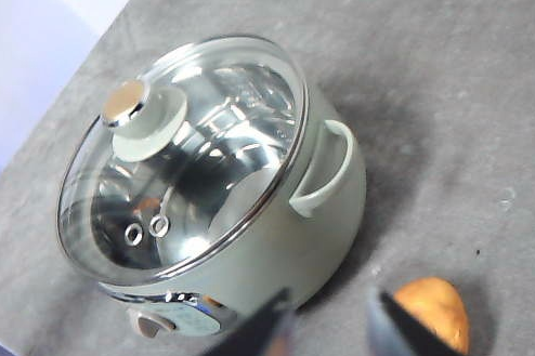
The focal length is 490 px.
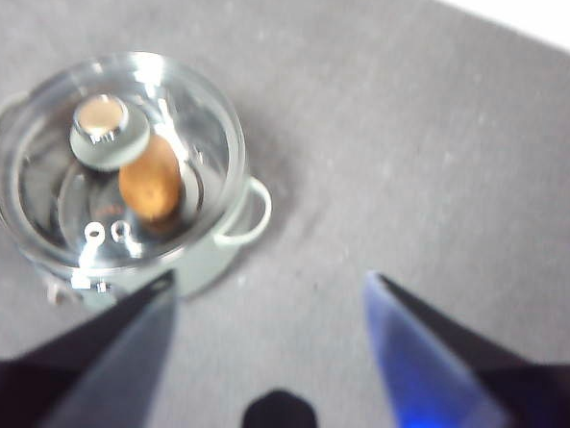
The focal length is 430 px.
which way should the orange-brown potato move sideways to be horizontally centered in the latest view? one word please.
right
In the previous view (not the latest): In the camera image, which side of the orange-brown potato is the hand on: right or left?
left
